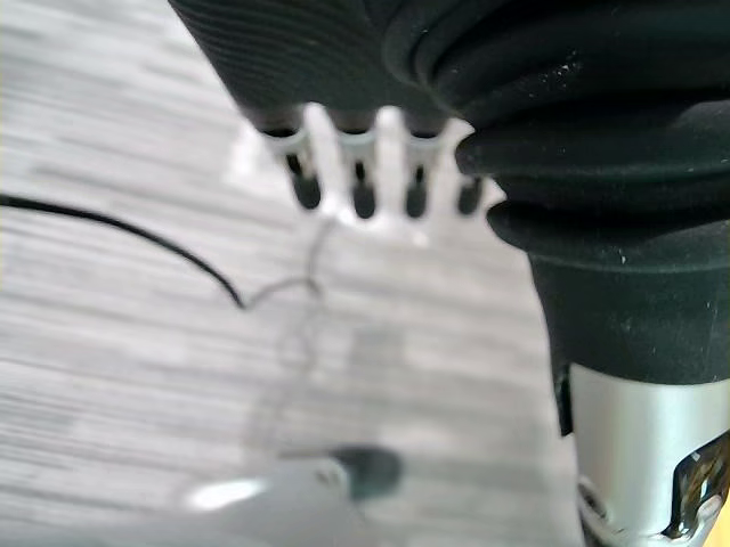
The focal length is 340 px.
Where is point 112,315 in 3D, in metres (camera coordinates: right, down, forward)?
(-0.371, 0.041, 0.482)

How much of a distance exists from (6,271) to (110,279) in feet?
0.441

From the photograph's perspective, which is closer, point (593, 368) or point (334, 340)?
point (593, 368)

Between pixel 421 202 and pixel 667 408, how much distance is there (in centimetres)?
13.5

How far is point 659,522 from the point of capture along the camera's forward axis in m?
0.072

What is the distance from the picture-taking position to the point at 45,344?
17.83 inches

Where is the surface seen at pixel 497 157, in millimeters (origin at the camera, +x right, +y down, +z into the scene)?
(22, -23, 63)

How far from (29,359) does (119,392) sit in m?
0.122

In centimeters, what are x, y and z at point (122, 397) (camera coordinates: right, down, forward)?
(-33.3, 14.5, 45.0)

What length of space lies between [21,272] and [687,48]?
2.272 ft

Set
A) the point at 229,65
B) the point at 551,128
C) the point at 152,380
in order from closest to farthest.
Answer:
the point at 551,128
the point at 229,65
the point at 152,380

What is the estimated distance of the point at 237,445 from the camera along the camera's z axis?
0.455 metres

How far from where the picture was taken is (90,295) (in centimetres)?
48.5

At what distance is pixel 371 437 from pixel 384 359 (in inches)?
4.37

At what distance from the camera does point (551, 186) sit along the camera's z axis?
61 mm

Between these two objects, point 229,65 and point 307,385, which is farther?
point 307,385

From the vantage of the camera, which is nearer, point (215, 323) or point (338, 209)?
point (215, 323)

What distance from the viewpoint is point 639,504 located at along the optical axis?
7.2 centimetres

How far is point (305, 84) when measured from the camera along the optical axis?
0.084 m

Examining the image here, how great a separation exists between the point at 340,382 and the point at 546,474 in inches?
13.09

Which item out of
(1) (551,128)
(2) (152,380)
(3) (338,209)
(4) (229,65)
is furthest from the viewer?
(3) (338,209)

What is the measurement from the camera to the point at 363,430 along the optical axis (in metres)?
0.491

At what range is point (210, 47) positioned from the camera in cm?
7.7
